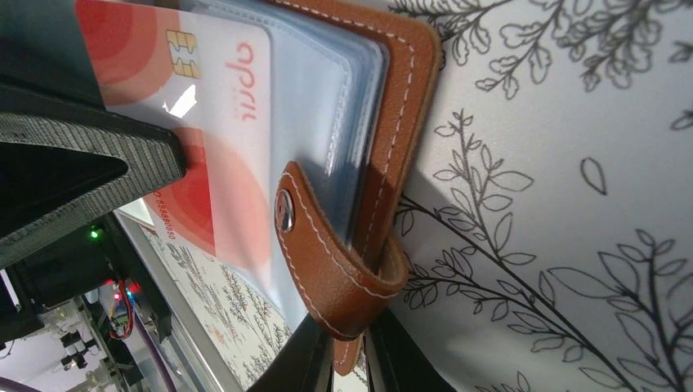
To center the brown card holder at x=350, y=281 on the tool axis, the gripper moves 0.001 meters to the left and 0.030 meters up.
